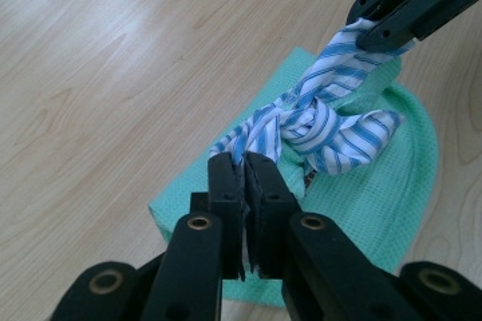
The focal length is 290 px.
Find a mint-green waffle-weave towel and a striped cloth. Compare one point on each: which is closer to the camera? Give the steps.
Mint-green waffle-weave towel: at (374, 197), depth ~ 17.5 cm
Striped cloth: at (340, 142), depth ~ 12.0 cm
Compare the depths: 12.0 < 17.5
Closer to the camera: striped cloth
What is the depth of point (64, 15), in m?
0.277
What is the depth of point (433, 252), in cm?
16.2
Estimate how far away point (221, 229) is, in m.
0.071
